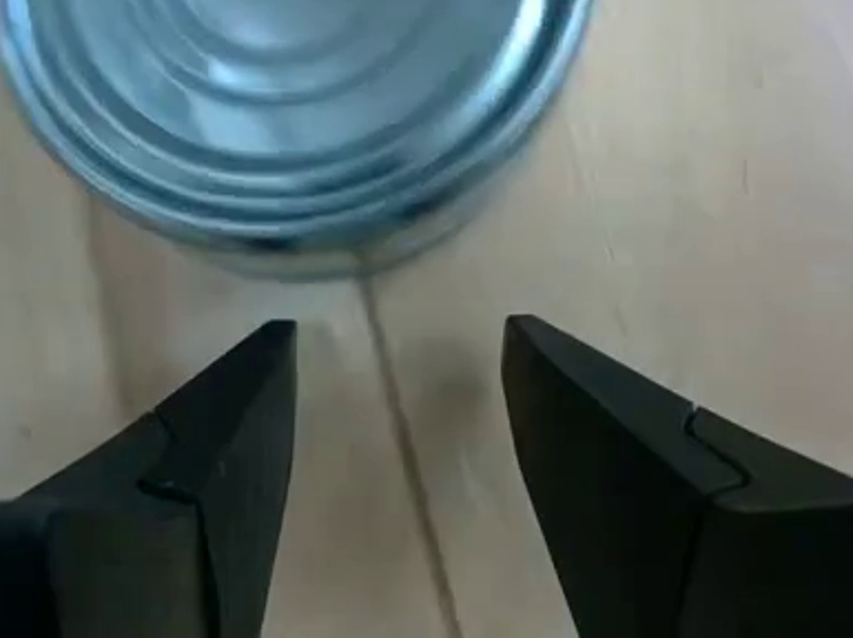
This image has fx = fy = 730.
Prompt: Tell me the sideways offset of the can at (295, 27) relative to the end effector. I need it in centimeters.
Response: 1.7 centimeters to the left

